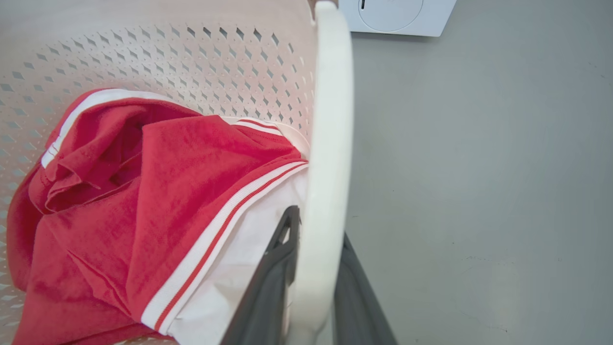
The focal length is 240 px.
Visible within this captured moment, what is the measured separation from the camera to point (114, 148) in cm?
15.8

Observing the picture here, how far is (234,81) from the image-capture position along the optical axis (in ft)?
0.57

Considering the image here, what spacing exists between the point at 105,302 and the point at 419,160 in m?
0.25

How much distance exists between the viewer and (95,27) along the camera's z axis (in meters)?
0.15

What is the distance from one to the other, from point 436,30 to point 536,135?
0.422 feet

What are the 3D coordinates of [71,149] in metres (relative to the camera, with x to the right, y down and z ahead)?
(-0.150, -0.014, 0.146)

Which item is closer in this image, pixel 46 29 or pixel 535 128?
pixel 46 29

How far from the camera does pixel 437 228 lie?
7.55 inches

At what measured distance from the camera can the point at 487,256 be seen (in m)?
0.18

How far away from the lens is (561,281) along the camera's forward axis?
16.7cm

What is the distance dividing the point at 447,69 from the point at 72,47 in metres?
0.31

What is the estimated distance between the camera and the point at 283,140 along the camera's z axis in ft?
0.59

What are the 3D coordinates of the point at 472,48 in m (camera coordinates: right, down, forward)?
(0.159, -0.119, 0.225)

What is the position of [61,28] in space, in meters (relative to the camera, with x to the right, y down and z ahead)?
(-0.163, -0.096, 0.148)

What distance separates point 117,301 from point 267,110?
16.0 centimetres

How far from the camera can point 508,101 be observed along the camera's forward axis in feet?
0.68

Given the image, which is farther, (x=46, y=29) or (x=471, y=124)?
(x=471, y=124)

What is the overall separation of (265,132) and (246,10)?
8.1cm

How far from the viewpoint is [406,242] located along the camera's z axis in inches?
7.56

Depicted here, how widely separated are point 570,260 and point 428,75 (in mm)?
185
